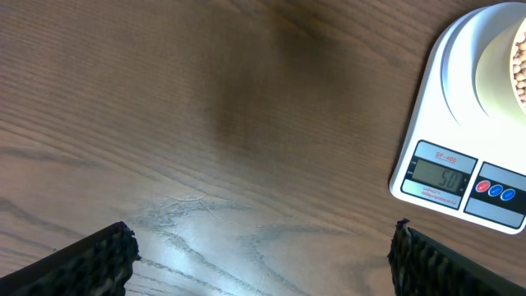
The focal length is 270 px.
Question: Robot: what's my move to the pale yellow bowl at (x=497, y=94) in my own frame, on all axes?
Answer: right by 0.201 m, up by 0.013 m, forward by 0.155 m

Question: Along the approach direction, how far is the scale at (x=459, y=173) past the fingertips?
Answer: approx. 0.156 m

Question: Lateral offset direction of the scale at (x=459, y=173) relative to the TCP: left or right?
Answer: right

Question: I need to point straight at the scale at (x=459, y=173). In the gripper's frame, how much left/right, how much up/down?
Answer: right by 0.194 m, down by 0.066 m

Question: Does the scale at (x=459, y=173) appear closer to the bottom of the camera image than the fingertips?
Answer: no

